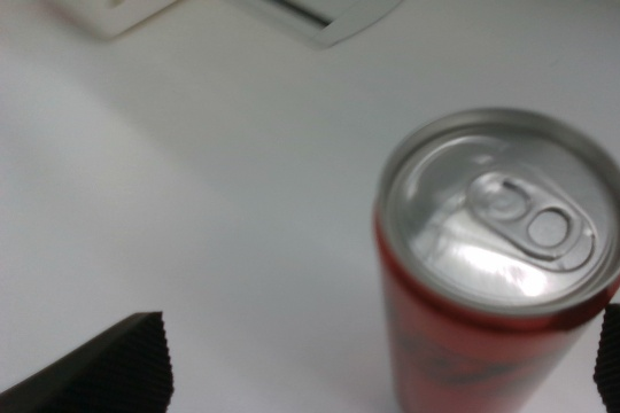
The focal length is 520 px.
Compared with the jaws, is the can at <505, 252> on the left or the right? right
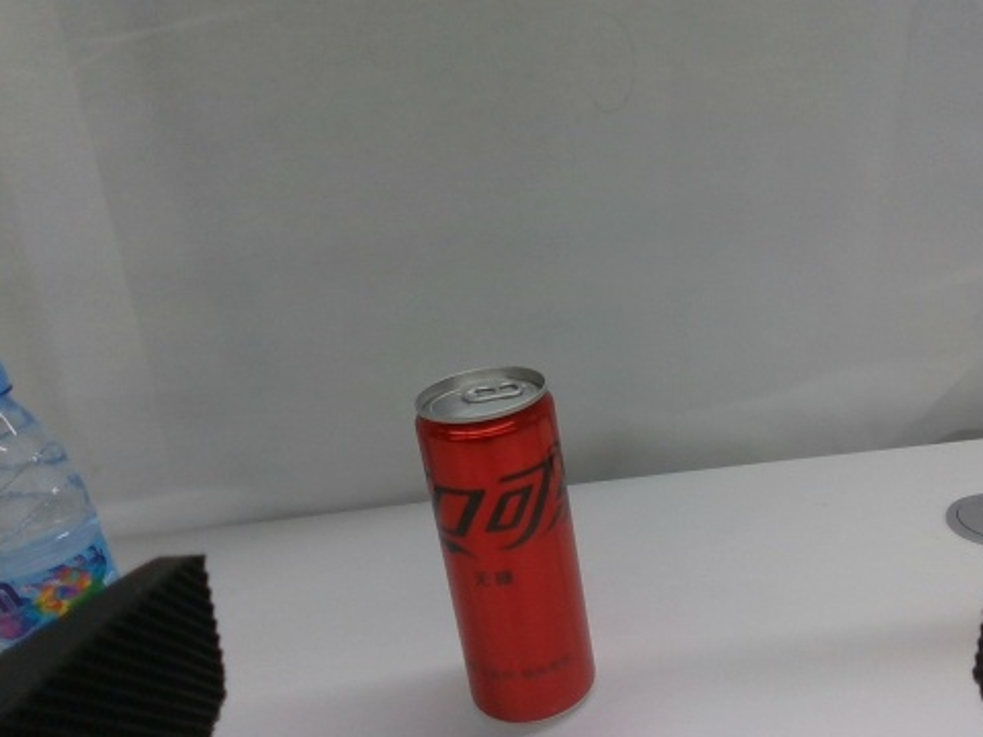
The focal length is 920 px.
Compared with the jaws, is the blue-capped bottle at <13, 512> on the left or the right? left
